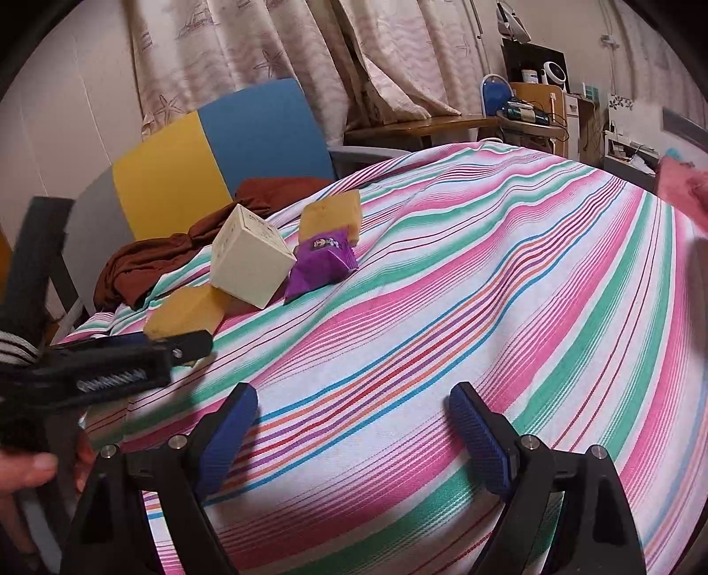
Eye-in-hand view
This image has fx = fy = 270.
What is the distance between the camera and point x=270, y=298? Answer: 22.1 cm.
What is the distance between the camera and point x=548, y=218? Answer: 21.0 cm.
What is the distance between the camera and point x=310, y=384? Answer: 14.2 cm.
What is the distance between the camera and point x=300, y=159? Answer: 82.3 cm.
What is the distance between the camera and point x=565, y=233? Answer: 18.6 cm.
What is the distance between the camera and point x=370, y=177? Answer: 37.0 cm.
